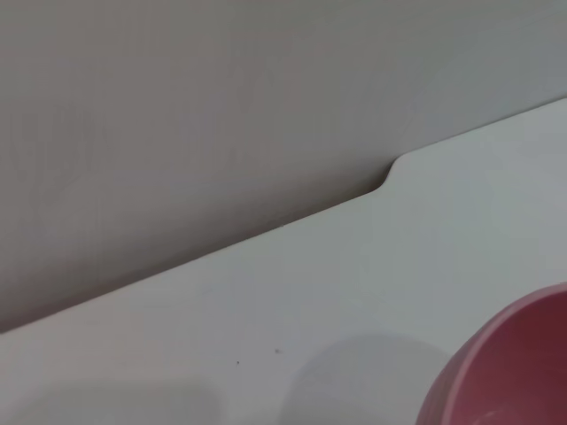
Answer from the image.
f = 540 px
Need the farther of point column 426, row 224 and point column 100, row 222 from the camera. -> point column 426, row 224
What is the depth value of point column 113, row 303? Use cm. -> 32.1
How far is point column 100, row 222 located from point column 426, row 224? Use cm. -> 23.7
